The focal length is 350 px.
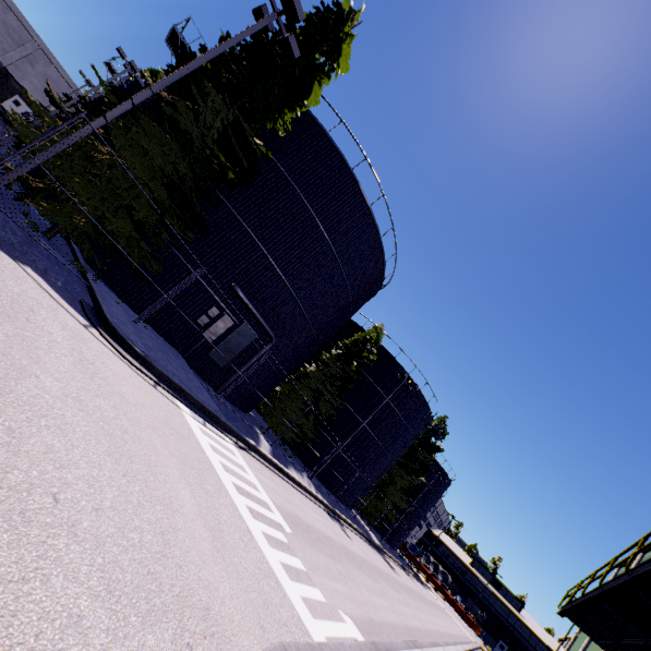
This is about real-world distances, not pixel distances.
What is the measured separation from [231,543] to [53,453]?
3.09m

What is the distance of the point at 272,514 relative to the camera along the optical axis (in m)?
8.71

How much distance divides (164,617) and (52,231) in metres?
12.3

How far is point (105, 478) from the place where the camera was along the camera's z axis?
3.86m

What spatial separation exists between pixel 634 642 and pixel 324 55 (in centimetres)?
2396

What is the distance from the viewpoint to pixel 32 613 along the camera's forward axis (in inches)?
83.2

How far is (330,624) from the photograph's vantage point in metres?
6.26

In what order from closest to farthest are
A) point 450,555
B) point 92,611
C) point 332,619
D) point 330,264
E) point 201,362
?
point 92,611
point 332,619
point 201,362
point 330,264
point 450,555

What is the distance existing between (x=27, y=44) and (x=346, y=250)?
5647 centimetres

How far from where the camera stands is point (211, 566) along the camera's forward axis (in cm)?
431

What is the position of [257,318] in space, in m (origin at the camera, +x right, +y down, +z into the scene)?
(-3.24, -0.33, 16.56)

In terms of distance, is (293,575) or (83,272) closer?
(293,575)

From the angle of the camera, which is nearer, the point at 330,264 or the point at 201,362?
the point at 201,362

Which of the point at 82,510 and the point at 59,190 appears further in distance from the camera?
the point at 59,190

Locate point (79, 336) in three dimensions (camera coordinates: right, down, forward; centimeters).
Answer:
(-486, 21, 679)

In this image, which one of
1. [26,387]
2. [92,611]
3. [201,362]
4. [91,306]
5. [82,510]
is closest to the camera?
[92,611]

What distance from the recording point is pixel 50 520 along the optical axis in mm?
2771

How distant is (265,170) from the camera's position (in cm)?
1611

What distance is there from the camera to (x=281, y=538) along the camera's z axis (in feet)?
25.7

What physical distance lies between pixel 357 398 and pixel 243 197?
20.5 m

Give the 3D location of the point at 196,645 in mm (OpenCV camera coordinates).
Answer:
(-1149, 2840, 3078)

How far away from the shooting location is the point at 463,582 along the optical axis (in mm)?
71061

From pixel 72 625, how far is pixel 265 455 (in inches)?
466
